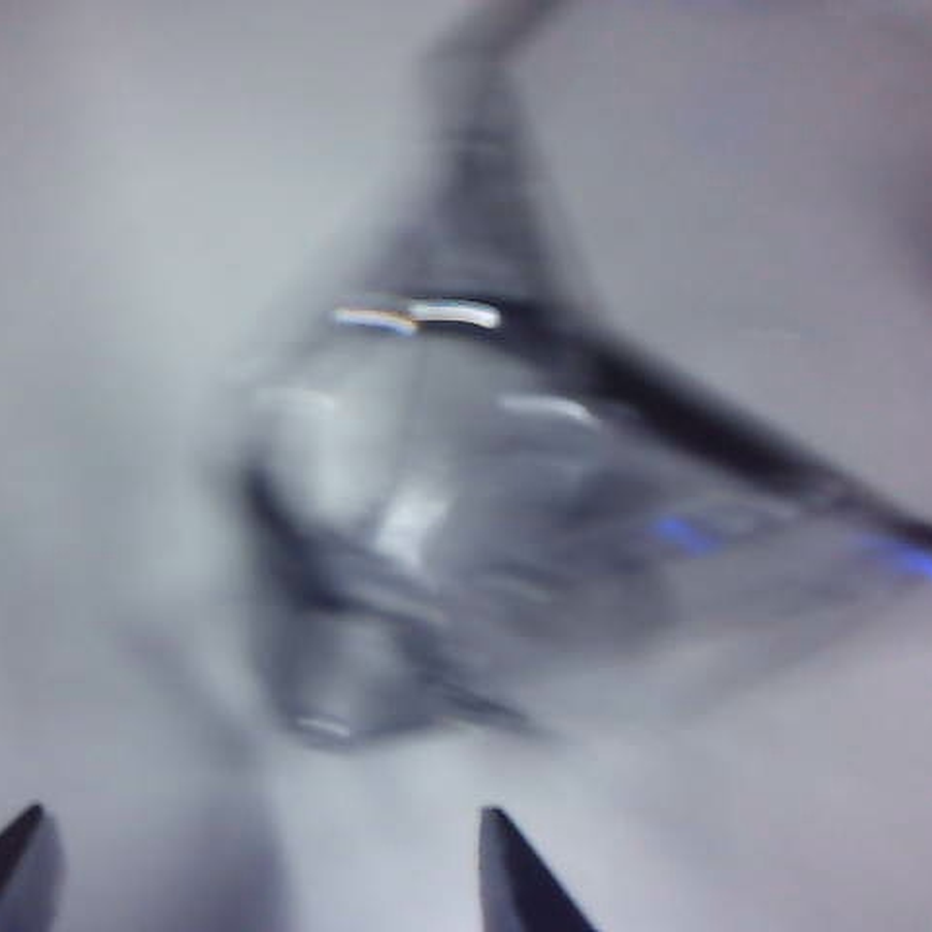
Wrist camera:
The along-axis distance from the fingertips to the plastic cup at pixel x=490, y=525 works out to 8.7 cm.
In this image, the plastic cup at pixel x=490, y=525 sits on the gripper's right.
